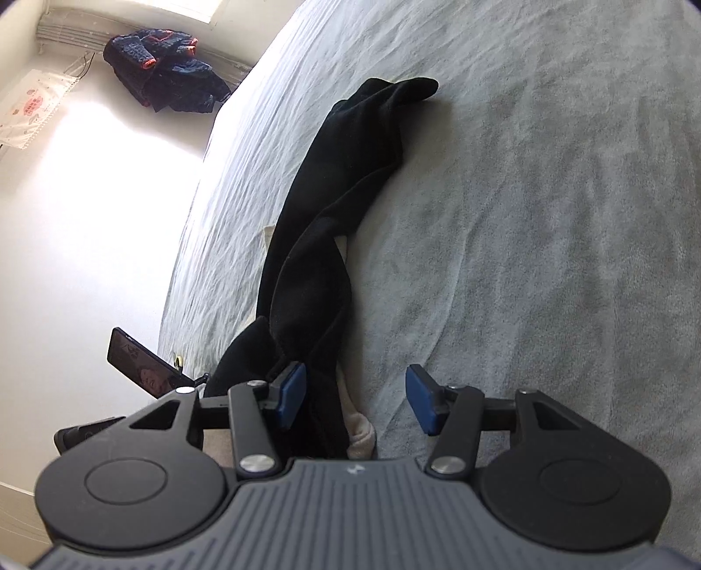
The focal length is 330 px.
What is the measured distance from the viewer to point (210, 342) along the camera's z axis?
51.6cm

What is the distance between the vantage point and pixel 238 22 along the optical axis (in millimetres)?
1716

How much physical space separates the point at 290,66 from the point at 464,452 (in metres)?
0.81

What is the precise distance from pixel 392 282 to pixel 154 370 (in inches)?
15.98

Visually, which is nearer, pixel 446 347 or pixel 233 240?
pixel 446 347

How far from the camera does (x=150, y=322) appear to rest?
1.58m

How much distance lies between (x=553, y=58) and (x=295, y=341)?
0.23 m

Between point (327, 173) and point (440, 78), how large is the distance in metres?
0.12

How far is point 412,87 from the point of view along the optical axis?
0.20m

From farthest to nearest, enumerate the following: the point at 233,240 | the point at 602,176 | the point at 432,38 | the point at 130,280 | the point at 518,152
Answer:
1. the point at 130,280
2. the point at 233,240
3. the point at 432,38
4. the point at 518,152
5. the point at 602,176

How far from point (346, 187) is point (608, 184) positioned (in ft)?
0.59

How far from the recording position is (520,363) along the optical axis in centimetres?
12.1

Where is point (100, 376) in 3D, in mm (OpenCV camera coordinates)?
(-1300, 440, 1264)

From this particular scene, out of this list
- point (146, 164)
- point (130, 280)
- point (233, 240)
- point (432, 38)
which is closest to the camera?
point (432, 38)

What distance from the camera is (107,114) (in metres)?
1.64

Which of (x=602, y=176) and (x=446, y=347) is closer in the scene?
(x=602, y=176)

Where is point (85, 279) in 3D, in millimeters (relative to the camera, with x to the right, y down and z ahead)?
(-1485, -67, 1355)

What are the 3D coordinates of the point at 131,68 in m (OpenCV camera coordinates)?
(-1.639, -1.640, 1.547)

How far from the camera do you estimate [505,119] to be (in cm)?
15.4

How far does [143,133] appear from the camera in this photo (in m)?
1.83

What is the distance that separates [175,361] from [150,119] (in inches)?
83.68

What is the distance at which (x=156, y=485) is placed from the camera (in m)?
0.04

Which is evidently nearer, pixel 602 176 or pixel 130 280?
pixel 602 176
